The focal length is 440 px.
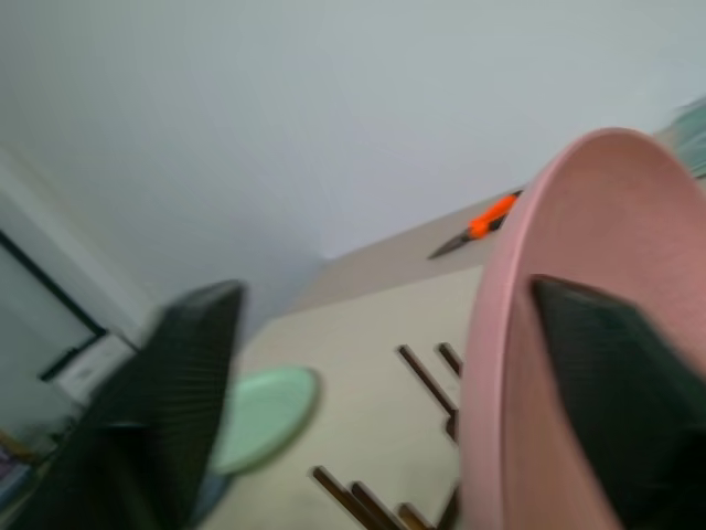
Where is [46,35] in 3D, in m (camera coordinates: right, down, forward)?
(-0.634, -0.484, 0.910)

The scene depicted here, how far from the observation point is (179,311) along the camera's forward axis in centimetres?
7.6

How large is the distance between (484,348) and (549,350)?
0.042 ft

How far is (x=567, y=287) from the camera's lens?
3.39 inches

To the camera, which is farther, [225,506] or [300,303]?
[300,303]

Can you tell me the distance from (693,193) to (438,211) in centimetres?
59.8

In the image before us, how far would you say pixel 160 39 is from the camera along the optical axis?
2.647 ft

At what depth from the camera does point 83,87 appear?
0.960 meters

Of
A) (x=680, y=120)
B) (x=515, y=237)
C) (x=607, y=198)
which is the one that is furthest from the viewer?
(x=680, y=120)

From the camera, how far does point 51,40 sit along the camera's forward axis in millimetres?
911

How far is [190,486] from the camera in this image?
72 mm

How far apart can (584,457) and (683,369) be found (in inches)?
0.96

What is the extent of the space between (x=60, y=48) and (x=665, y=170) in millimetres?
1131

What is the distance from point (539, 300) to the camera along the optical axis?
9.2 centimetres

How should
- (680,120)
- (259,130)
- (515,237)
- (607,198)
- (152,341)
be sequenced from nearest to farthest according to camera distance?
(152,341), (515,237), (607,198), (680,120), (259,130)

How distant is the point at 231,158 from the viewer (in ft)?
2.948

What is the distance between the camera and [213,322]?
8.2cm

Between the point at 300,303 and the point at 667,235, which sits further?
the point at 300,303

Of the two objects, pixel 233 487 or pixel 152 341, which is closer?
pixel 152 341

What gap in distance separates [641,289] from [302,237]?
0.821 metres

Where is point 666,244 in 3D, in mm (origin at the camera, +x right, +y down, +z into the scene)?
(123, -8, 165)

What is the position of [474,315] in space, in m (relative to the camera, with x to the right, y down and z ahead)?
(0.029, 0.011, 0.098)

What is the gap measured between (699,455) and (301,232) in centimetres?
90.2
